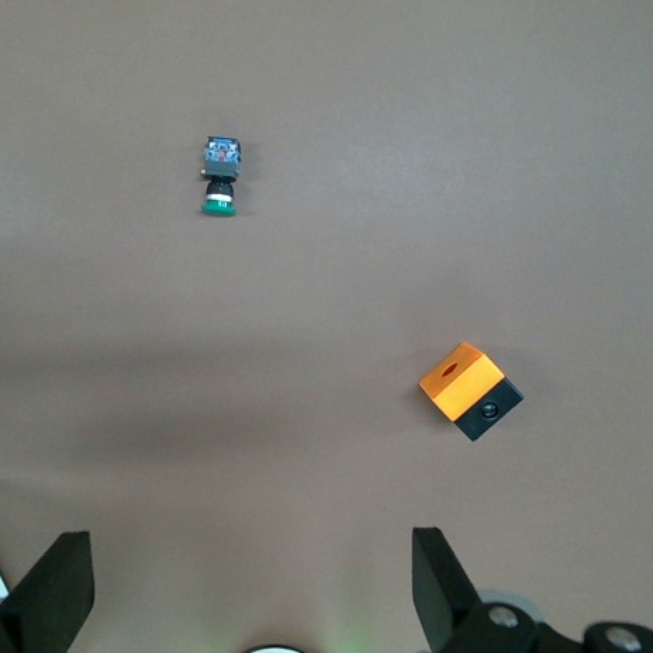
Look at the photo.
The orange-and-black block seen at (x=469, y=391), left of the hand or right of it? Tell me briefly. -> I'd say right.
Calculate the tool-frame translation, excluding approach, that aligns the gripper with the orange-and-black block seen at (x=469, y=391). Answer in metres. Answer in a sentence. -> It's 0.201 m right and 0.040 m down in the gripper's frame.
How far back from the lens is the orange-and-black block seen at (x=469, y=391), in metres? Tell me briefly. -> About 0.562 m from the camera.
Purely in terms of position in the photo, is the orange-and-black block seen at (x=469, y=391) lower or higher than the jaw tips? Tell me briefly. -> In the photo, the orange-and-black block seen at (x=469, y=391) appears higher than the jaw tips.
